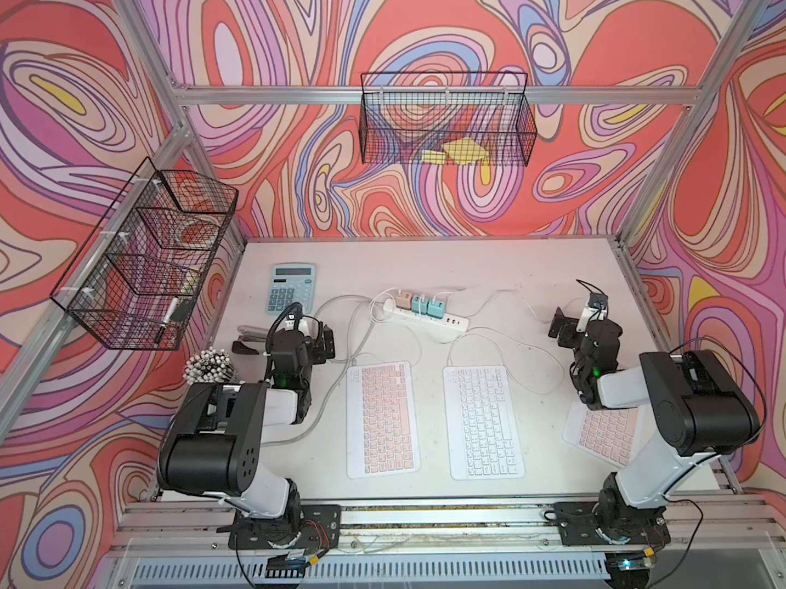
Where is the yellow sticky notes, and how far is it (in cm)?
(465, 149), 92.6 cm
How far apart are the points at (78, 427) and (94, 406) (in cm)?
4.3
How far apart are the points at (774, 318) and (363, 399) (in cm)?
82.1
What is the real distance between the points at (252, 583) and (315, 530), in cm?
12.7
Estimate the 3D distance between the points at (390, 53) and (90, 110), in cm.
57.4
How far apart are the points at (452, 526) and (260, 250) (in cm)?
91.5
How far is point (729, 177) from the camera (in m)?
0.850
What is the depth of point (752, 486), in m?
0.808
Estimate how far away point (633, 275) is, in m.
1.192
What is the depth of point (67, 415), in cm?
65.0
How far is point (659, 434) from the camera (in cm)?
52.7
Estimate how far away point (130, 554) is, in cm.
72.8
